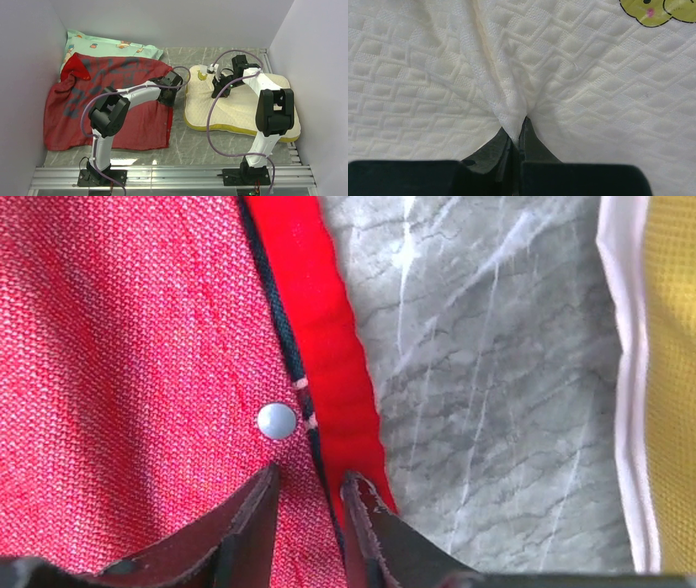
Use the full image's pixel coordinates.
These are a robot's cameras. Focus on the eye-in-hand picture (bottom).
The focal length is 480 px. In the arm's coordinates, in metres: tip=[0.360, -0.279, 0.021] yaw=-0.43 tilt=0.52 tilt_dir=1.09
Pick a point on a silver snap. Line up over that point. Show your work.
Silver snap: at (274, 419)
Where the gripper would land: (309, 479)
Error right in the picture ≈ -0.010 m
Error up in the picture ≈ 0.020 m
Picture right, in the arm's axes = (cos(yaw), sin(yaw)) = (cos(-0.43), sin(-0.43)) = (0.909, -0.417)
Picture up, in the arm's axes = (-sin(yaw), cos(yaw)) = (0.417, 0.909)
Move = error right × picture right + error up × picture up = -0.010 × (0.909, -0.417) + 0.020 × (0.417, 0.909) = (-0.001, 0.022) m
New position = tip + move = (0.360, -0.279) + (-0.001, 0.022) = (0.359, -0.257) m
Length of the move = √((-0.001)² + 0.022²) = 0.022 m
Lined up to begin with (within 0.02 m)? 0.022 ≥ 0.02, so no
